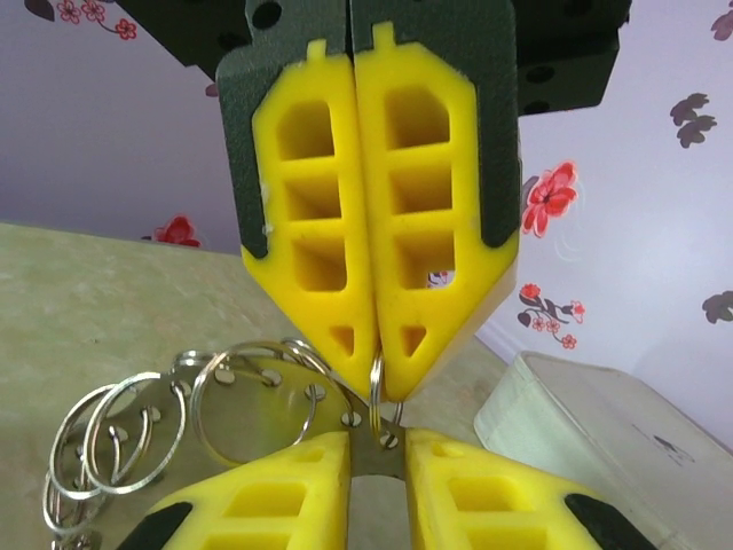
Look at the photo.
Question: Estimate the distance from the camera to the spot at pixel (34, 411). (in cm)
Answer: approx. 27.0 cm

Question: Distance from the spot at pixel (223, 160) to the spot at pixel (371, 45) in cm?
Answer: approx. 59.2 cm

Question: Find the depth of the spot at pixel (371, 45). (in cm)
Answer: approx. 7.1 cm

